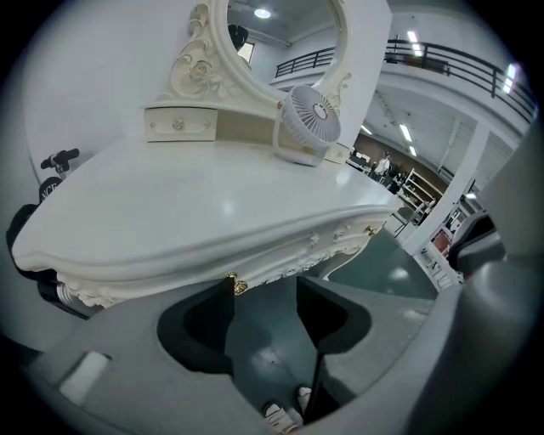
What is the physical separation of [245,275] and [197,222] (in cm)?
12.3

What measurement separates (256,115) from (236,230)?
32.5 cm

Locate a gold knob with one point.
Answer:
(240, 286)

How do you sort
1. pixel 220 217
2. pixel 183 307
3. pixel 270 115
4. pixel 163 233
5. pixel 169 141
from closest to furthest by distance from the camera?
1. pixel 183 307
2. pixel 163 233
3. pixel 220 217
4. pixel 169 141
5. pixel 270 115

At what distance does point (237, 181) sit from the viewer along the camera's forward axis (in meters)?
0.15

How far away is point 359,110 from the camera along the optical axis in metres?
0.50

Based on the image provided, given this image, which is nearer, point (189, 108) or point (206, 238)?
point (206, 238)

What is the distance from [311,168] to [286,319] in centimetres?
84.3

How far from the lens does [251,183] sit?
0.509 feet

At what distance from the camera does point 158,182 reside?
0.379ft

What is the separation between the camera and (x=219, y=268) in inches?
4.75

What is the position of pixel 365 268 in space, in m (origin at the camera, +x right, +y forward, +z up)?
(1.044, 1.147, -0.567)

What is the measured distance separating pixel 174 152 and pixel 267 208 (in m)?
0.21

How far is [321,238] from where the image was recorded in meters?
0.25

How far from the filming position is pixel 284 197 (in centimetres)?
14.8

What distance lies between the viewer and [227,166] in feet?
0.59

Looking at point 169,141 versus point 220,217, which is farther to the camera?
point 169,141

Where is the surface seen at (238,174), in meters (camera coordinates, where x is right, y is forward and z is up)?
(-0.043, 0.168, 0.057)
